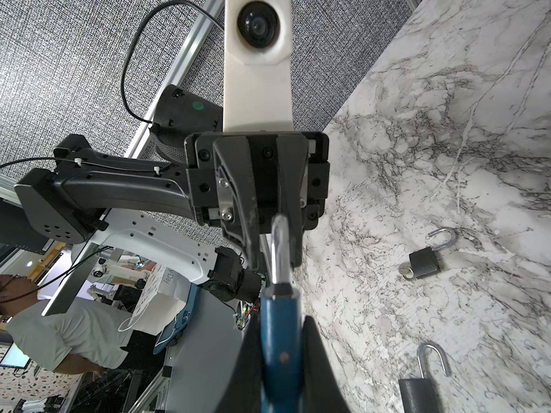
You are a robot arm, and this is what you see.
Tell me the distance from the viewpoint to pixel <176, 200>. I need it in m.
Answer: 0.289 m.
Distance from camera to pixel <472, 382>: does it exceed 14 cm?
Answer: Yes.
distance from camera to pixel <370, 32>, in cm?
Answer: 62.7 cm.
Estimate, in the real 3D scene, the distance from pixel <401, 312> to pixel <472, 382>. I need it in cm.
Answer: 8.4 cm.
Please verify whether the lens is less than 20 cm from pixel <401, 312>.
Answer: No.
